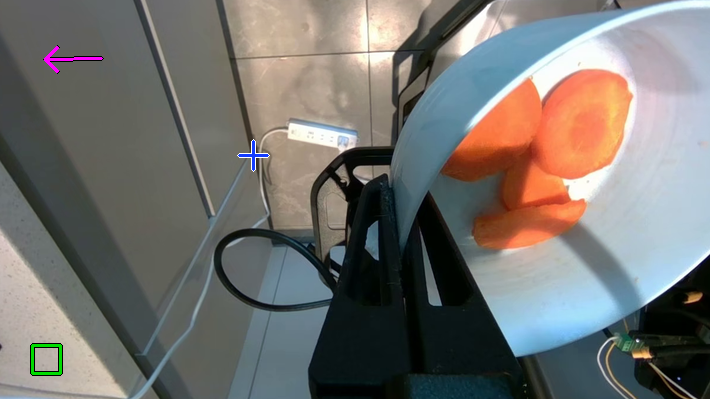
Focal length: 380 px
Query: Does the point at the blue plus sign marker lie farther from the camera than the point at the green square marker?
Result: yes
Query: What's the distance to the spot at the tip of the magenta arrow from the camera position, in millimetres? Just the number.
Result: 420
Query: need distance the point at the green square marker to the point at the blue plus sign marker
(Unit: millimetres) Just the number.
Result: 835
